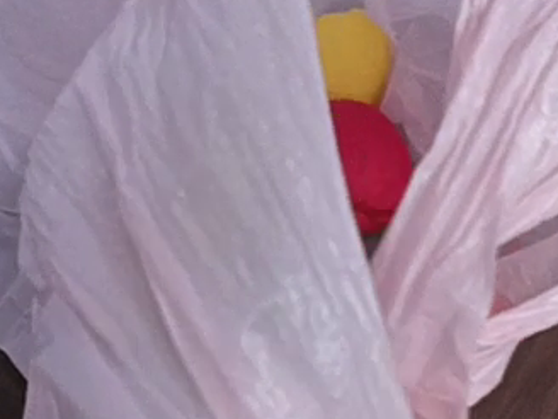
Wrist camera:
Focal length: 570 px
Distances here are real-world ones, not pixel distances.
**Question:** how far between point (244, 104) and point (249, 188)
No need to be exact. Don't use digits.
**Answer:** One centimetre

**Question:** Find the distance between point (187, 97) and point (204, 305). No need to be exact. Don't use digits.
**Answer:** Three centimetres

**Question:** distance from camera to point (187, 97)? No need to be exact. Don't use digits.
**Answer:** Eight centimetres

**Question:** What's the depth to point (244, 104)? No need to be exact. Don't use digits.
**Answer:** Eight centimetres

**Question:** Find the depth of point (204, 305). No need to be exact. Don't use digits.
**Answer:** Seven centimetres

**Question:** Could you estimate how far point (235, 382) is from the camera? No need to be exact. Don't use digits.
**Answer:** Seven centimetres

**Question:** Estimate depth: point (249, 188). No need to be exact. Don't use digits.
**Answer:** Seven centimetres

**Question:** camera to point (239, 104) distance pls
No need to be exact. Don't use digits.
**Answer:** Eight centimetres

